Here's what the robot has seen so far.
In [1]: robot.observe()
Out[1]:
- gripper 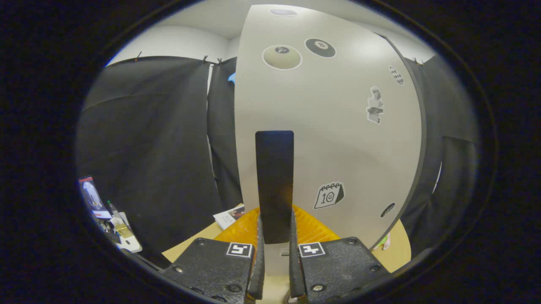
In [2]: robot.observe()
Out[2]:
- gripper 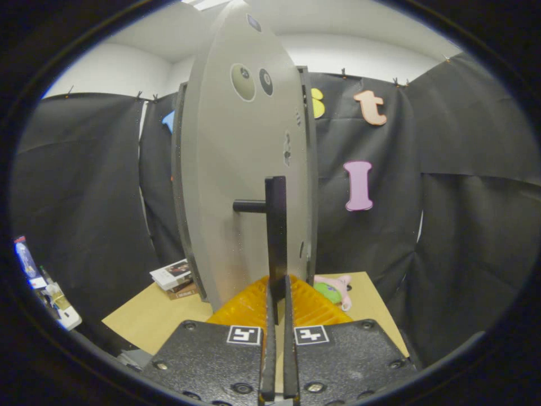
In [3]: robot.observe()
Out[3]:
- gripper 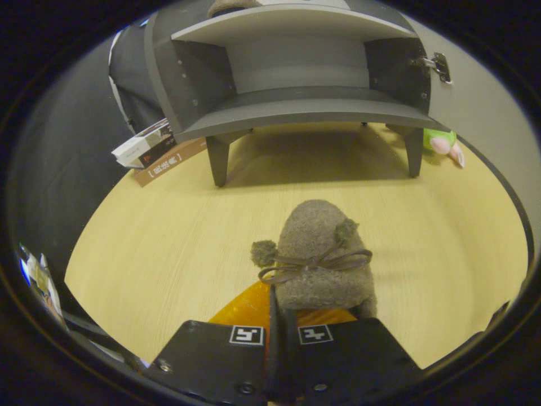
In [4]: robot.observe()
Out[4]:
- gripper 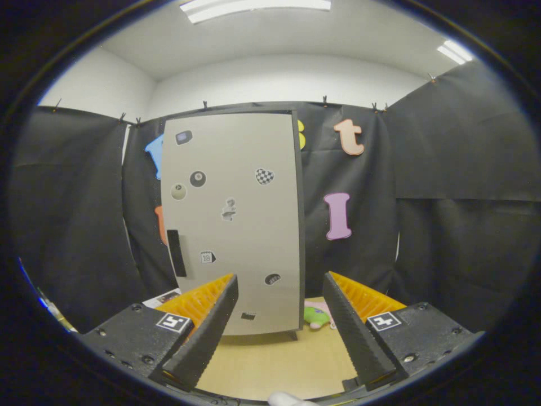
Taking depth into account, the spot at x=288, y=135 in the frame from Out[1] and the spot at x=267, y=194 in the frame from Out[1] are 6 centimeters apart.
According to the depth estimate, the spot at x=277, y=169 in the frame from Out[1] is 11 centimeters from the camera.
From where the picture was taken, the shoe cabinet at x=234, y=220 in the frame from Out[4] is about 45 centimeters away.
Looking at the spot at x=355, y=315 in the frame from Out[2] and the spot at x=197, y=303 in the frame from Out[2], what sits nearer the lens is the spot at x=355, y=315 in the frame from Out[2].
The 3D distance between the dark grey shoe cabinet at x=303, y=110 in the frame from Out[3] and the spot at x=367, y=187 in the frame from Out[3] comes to 16 centimeters.
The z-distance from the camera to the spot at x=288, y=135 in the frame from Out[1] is 10 centimeters.
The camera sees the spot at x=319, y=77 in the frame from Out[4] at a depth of 120 centimeters.
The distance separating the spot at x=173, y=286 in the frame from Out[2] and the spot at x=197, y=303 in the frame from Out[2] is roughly 5 centimeters.
